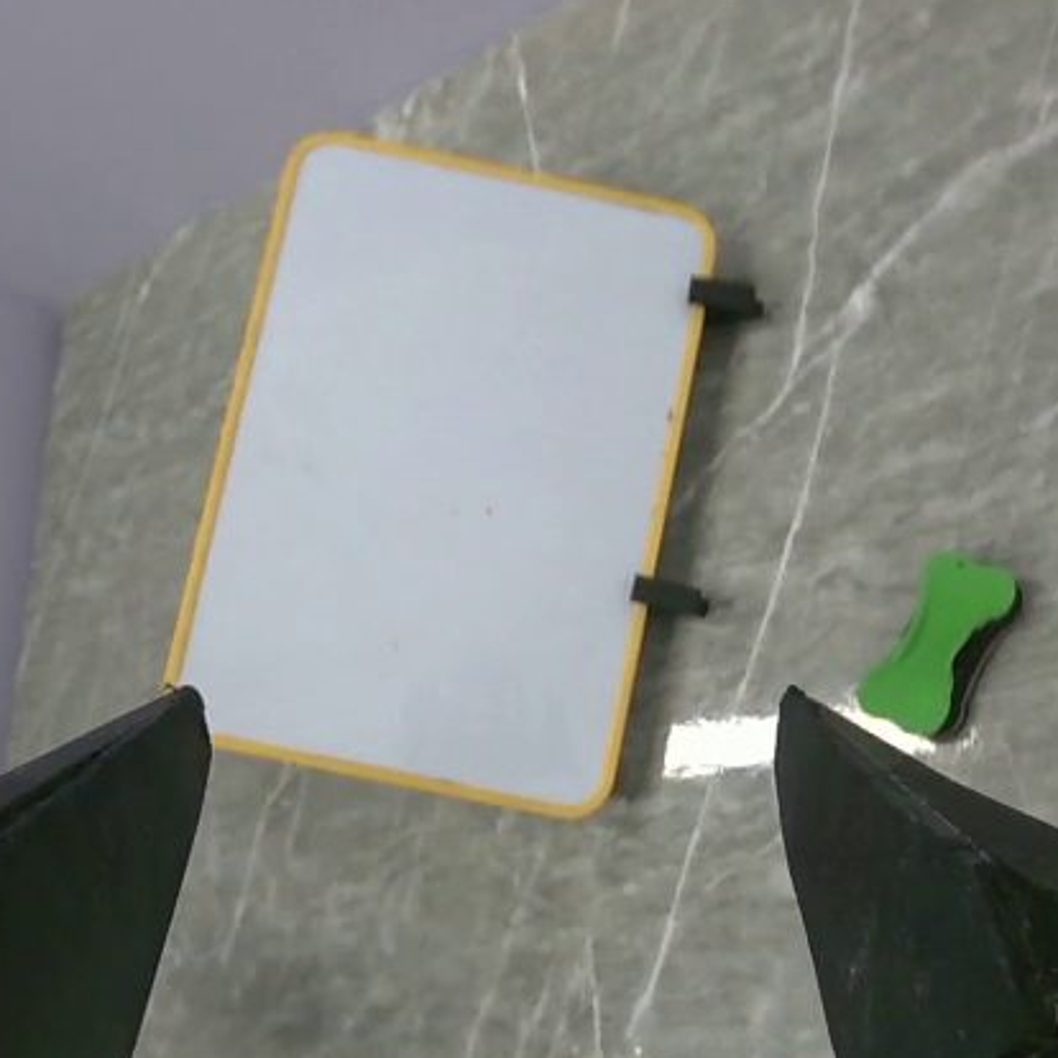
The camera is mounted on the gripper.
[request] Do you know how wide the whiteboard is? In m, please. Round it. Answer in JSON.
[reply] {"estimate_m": 0.21}
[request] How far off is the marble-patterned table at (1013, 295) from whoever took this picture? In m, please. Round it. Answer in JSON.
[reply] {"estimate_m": 0.42}
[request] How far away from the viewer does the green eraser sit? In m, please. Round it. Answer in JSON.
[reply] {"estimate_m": 0.39}
